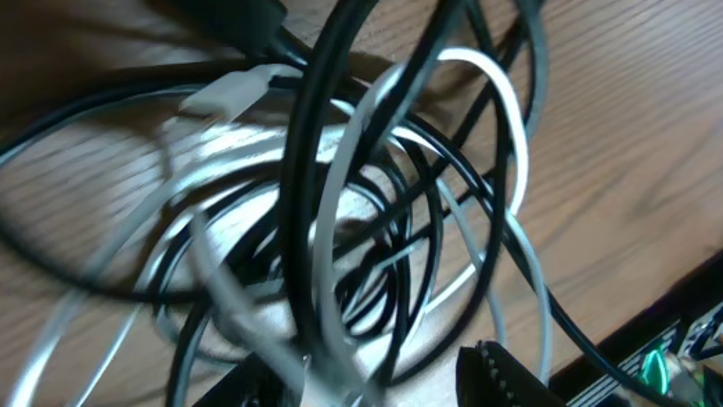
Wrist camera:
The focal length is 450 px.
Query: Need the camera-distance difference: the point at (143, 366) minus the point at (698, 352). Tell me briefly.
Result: -24.1 cm, approximately.
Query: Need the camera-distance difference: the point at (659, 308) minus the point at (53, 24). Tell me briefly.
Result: 28.4 cm, approximately.
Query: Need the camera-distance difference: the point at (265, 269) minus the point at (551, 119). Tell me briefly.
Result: -3.8 cm, approximately.
